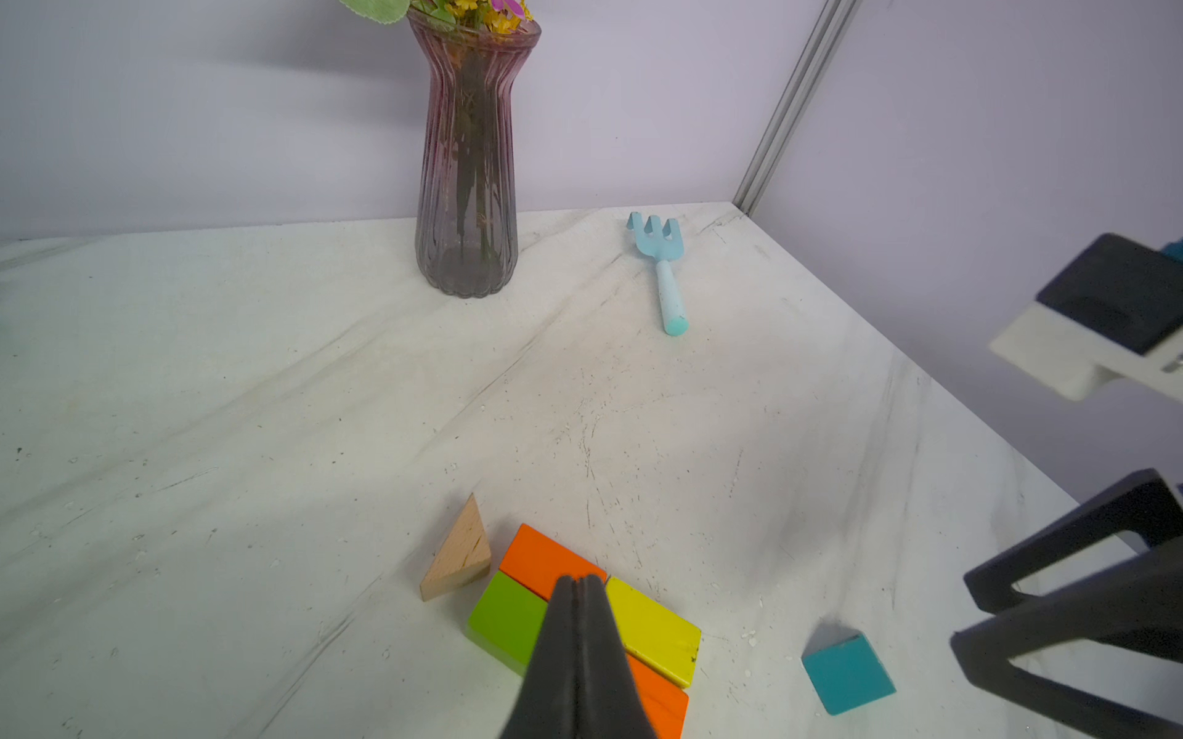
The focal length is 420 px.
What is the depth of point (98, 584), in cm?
22.0
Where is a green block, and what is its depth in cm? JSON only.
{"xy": [507, 617], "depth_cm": 22.5}
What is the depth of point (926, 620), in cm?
30.9
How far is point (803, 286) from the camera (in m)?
0.596
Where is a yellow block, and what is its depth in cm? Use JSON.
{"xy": [659, 637], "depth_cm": 23.5}
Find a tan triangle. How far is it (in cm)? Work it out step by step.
Pixel: (462, 563)
Edge pixels: (443, 544), (489, 570)
Span in the image = sqrt((489 - 443)**2 + (570 - 544)**2) = 53 px
Actual span ~ 3.1 cm
Distance from the camera = focal length * actual span / span in the image = 420 * 3.1 / 53 = 24.6 cm
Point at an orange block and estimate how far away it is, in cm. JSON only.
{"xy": [540, 560], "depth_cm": 24.7}
